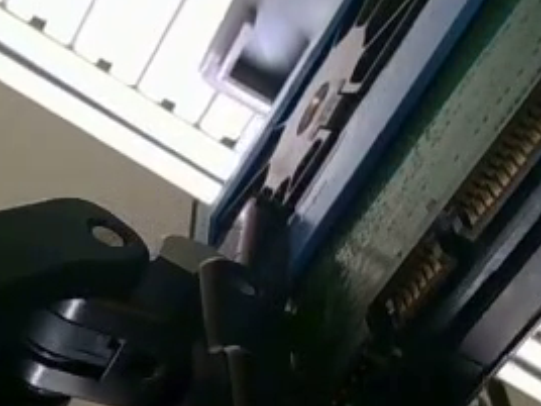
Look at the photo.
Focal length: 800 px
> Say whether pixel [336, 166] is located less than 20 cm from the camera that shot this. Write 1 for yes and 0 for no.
1
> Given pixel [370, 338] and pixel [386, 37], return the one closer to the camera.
That would be pixel [370, 338].
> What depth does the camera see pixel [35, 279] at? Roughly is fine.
Its depth is about 10 cm.
